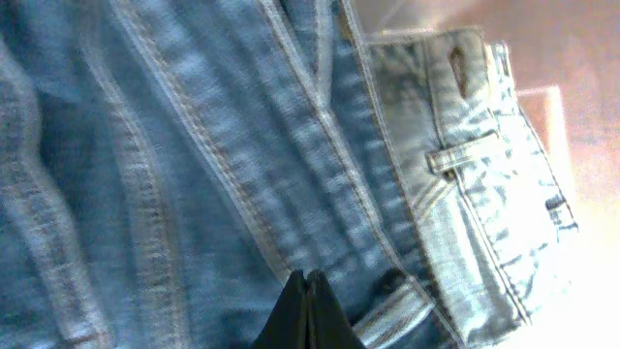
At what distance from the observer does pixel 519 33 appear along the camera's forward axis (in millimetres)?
321

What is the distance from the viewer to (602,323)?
1.216ft

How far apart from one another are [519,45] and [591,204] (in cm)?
20.2

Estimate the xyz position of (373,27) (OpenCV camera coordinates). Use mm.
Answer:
(55, -131, 277)

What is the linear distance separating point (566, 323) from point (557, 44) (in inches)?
12.28

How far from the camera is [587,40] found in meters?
0.346

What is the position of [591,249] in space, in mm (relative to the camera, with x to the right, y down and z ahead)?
(325, 86, 361)

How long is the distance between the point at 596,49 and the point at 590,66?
2.0cm

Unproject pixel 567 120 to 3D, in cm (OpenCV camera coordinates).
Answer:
(28.3, -6.1, 34.3)

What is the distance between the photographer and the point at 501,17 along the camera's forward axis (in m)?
0.315

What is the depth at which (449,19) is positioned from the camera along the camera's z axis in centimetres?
29.8

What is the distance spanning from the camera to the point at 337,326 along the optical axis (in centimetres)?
6.2

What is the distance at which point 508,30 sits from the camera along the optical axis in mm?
318

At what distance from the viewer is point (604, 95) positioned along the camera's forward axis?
0.356 m

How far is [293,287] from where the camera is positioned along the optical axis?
0.080 m
